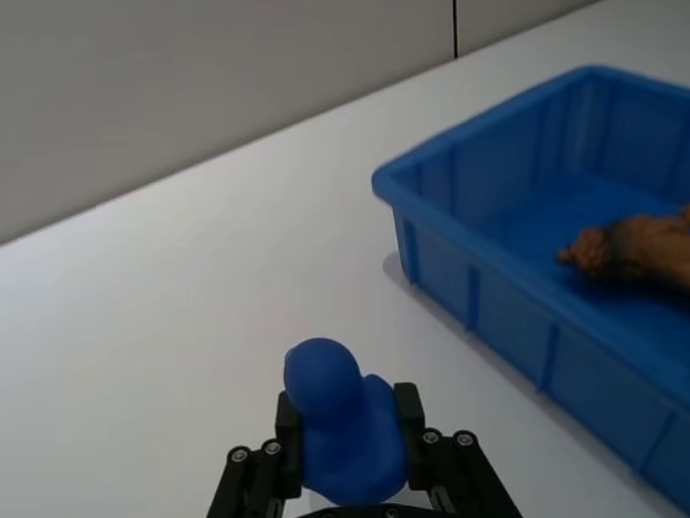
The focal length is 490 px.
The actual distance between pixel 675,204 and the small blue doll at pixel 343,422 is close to 25.7 cm.
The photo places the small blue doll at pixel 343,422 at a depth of 15.3 cm.
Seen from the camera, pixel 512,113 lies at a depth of 27.2 cm.
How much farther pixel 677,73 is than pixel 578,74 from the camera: 12.7 cm.
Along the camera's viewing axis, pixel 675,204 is 29.2 cm out.
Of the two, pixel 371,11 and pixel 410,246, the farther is pixel 371,11.
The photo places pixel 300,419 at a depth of 15.7 cm.
